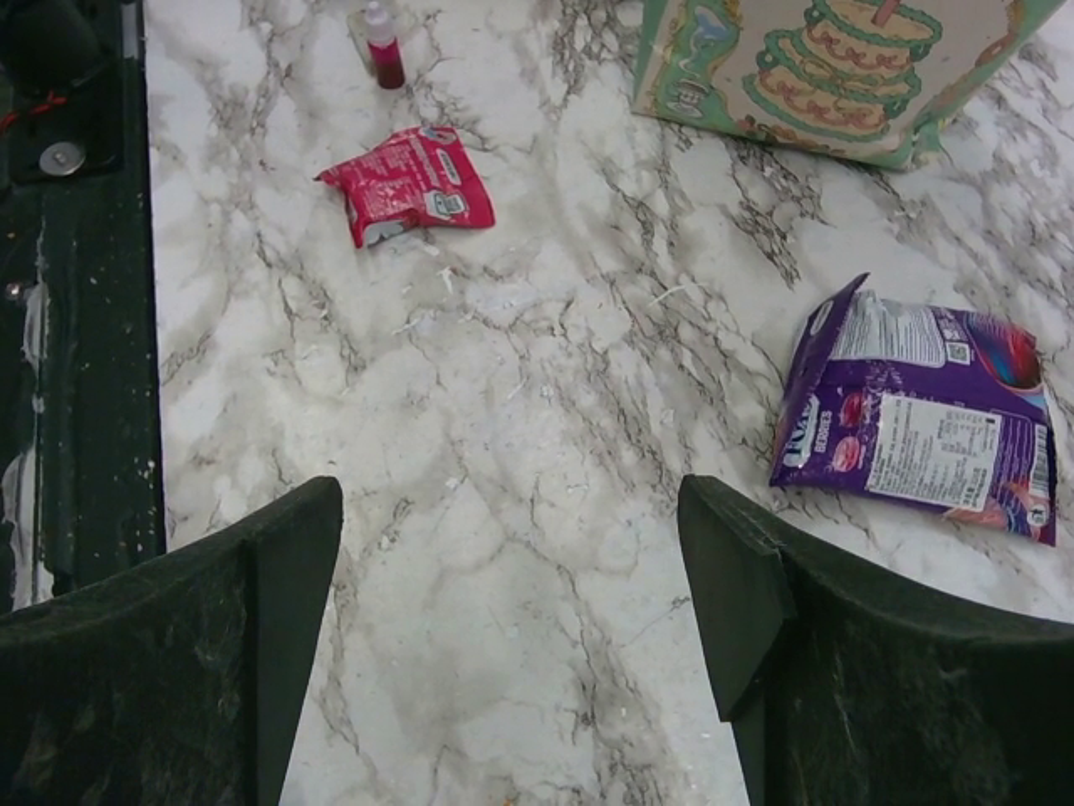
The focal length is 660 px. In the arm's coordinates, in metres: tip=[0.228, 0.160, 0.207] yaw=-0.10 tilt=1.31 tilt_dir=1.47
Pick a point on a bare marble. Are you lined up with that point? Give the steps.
Bare marble: pixel (509, 390)
Going straight down, the gripper lands at: (522, 607)
Error right in the picture ~ -0.008 m
Error up in the picture ~ 0.118 m
Picture right, in the arm's axes = (cos(yaw), sin(yaw)) = (cos(-0.10), sin(-0.10)) = (0.995, -0.100)
Picture up, in the arm's axes = (-sin(yaw), cos(yaw)) = (0.100, 0.995)
Move = error right * picture right + error up * picture up = -0.008 * (0.995, -0.100) + 0.118 * (0.100, 0.995) = (0.004, 0.118) m
Goal = tip + move = (0.228, 0.160) + (0.004, 0.118) = (0.232, 0.278) m
Length of the move = sqrt(0.004**2 + 0.118**2) = 0.118 m
Lined up (within 0.02 m)? 0.118 >= 0.02, so no
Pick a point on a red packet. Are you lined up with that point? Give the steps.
Red packet: pixel (415, 180)
Going straight down, the gripper lands at: (522, 607)
Error right in the picture ~ -0.067 m
Error up in the picture ~ 0.253 m
Picture right, in the arm's axes = (cos(yaw), sin(yaw)) = (cos(-0.10), sin(-0.10)) = (0.995, -0.100)
Picture up, in the arm's axes = (-sin(yaw), cos(yaw)) = (0.100, 0.995)
Move = error right * picture right + error up * picture up = -0.067 * (0.995, -0.100) + 0.253 * (0.100, 0.995) = (-0.041, 0.258) m
Goal = tip + move = (0.228, 0.160) + (-0.041, 0.258) = (0.187, 0.418) m
Length of the move = sqrt((-0.041)**2 + 0.258**2) = 0.261 m
Lined up (within 0.02 m)? 0.261 >= 0.02, so no
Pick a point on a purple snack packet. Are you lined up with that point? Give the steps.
Purple snack packet: pixel (915, 407)
Going straight down, the gripper lands at: (522, 607)
Error right in the picture ~ 0.193 m
Error up in the picture ~ 0.086 m
Picture right, in the arm's axes = (cos(yaw), sin(yaw)) = (cos(-0.10), sin(-0.10)) = (0.995, -0.100)
Picture up, in the arm's axes = (-sin(yaw), cos(yaw)) = (0.100, 0.995)
Move = error right * picture right + error up * picture up = 0.193 * (0.995, -0.100) + 0.086 * (0.100, 0.995) = (0.201, 0.066) m
Goal = tip + move = (0.228, 0.160) + (0.201, 0.066) = (0.429, 0.226) m
Length of the move = sqrt(0.201**2 + 0.066**2) = 0.212 m
Lined up (within 0.02 m)? 0.212 >= 0.02, so no
